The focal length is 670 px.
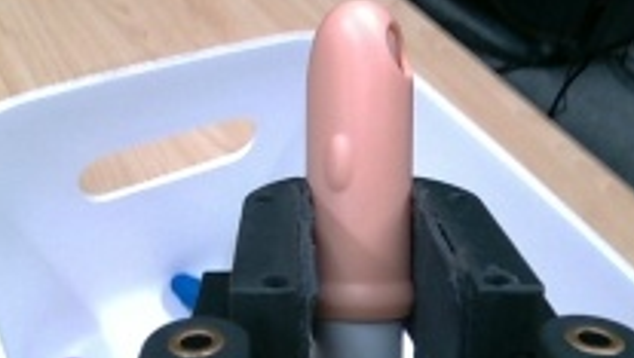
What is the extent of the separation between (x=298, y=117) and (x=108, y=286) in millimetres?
123

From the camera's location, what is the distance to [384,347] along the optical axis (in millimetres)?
104

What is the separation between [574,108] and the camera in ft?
5.682

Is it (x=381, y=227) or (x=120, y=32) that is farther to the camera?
(x=120, y=32)

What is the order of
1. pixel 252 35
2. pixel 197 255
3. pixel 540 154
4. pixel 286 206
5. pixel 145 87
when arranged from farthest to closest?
pixel 252 35, pixel 540 154, pixel 197 255, pixel 145 87, pixel 286 206

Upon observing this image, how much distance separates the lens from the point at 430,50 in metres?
0.570

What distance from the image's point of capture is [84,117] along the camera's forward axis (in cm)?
24.6

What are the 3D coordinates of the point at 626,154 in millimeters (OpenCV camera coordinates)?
(749, -59, 1629)

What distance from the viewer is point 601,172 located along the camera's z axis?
49.0cm

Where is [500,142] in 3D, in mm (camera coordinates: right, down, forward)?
(136, -27, 497)

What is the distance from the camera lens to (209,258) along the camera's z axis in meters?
0.352

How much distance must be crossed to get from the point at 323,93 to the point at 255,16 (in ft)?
1.535

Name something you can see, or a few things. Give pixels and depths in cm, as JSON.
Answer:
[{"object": "pink-capped marker", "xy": [362, 166], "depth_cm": 10.6}]

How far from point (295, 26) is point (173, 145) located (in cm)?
18.1

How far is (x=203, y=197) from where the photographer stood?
31.7cm

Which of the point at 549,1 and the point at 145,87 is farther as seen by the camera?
the point at 549,1

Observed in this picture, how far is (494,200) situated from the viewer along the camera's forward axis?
0.260 meters

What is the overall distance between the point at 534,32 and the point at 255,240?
1783mm
